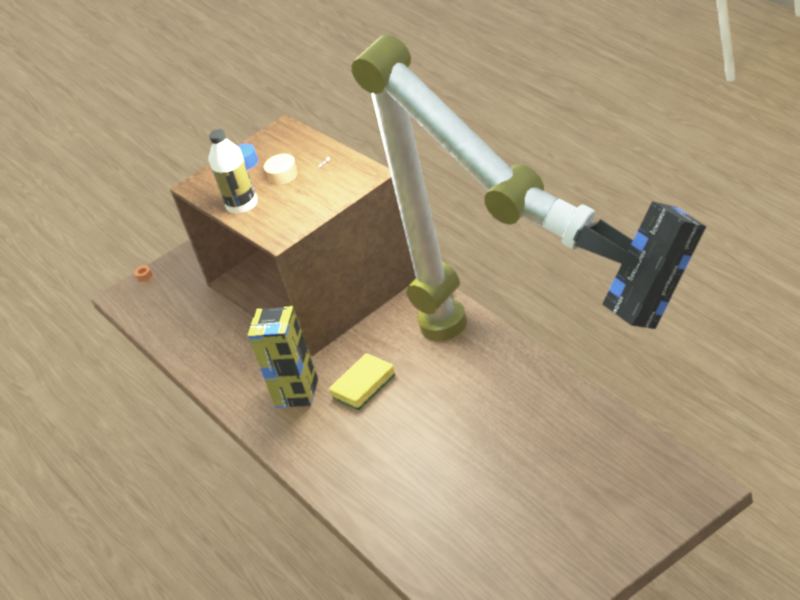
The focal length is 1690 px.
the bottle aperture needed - 0.06 metres
